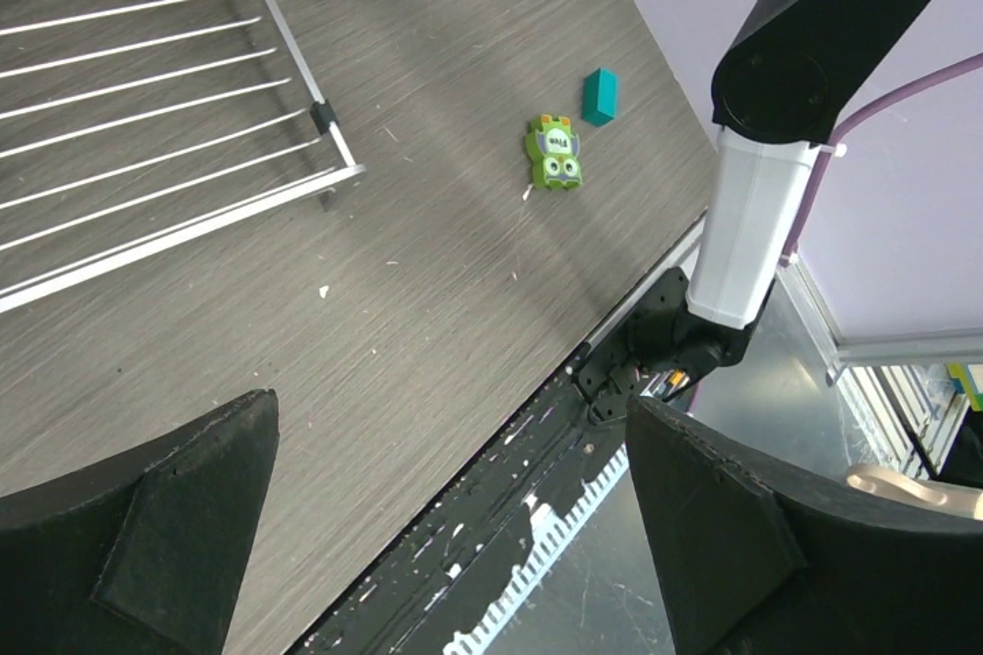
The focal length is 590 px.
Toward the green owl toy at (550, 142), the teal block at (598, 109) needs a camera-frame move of 5.5 centimeters to the left, 4.5 centimeters down and 3.3 centimeters back.
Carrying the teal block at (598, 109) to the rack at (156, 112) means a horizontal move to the left in the frame.
